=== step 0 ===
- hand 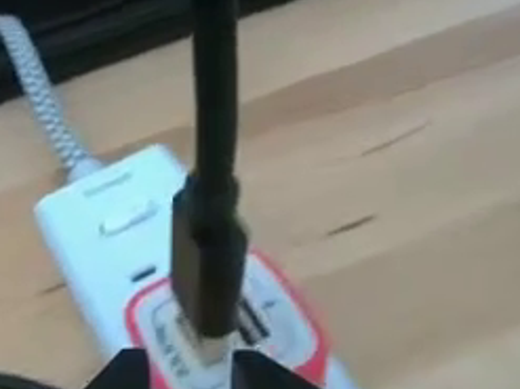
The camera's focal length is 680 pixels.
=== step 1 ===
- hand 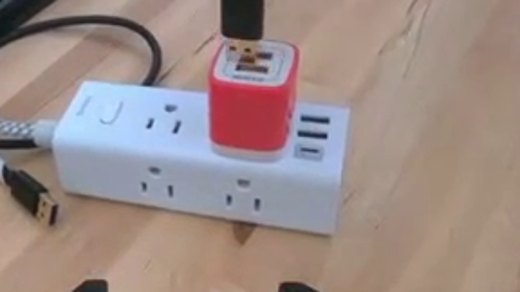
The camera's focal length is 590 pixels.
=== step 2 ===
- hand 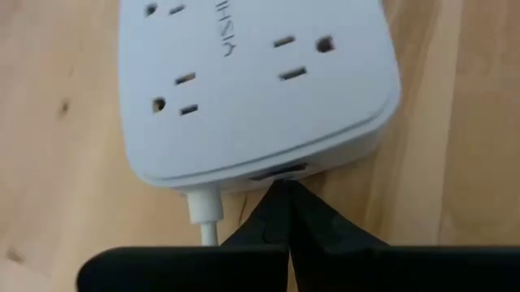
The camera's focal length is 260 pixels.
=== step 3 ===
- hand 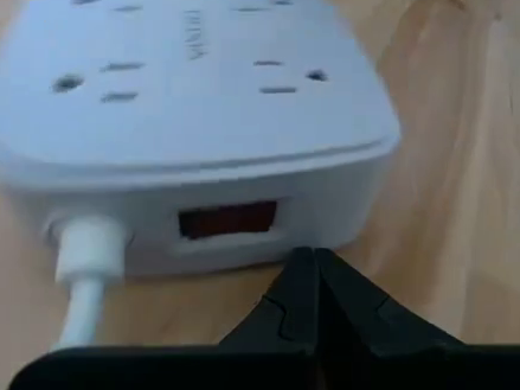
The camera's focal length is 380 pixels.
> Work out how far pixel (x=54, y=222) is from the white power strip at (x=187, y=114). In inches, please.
1.4
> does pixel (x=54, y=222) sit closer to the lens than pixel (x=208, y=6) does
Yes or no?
yes
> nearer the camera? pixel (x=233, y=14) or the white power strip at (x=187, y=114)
white power strip at (x=187, y=114)
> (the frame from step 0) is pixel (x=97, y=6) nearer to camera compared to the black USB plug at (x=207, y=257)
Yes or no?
no
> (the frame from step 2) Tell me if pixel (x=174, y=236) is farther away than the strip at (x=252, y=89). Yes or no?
yes
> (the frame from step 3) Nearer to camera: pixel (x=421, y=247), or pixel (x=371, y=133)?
pixel (x=371, y=133)
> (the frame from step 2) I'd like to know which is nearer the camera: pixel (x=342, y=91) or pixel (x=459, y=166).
pixel (x=342, y=91)
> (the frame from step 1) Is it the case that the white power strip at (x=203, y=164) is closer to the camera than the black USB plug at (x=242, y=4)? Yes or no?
no
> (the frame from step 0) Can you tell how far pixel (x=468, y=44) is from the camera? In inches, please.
11.9
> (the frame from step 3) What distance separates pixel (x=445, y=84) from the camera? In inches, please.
7.3
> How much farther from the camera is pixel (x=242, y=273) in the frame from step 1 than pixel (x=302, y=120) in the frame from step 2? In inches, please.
6.8
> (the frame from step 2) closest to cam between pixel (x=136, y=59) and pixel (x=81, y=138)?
pixel (x=136, y=59)
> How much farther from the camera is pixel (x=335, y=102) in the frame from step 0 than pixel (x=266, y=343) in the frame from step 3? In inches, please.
8.9
